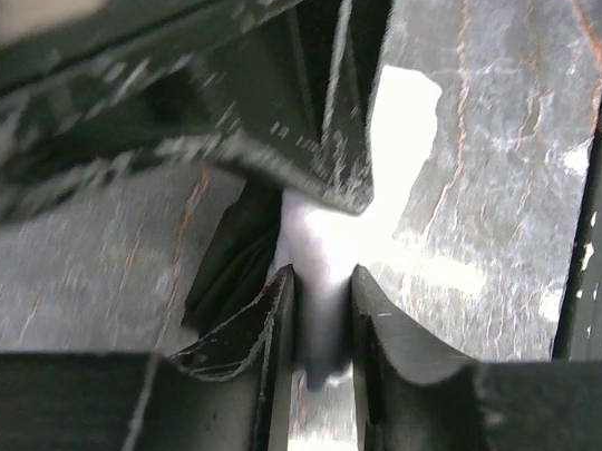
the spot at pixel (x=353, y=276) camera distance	134 millimeters
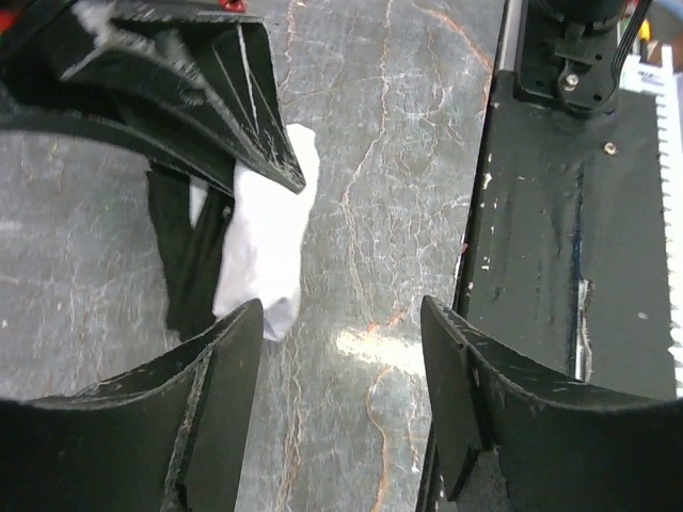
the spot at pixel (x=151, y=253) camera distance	228 millimeters
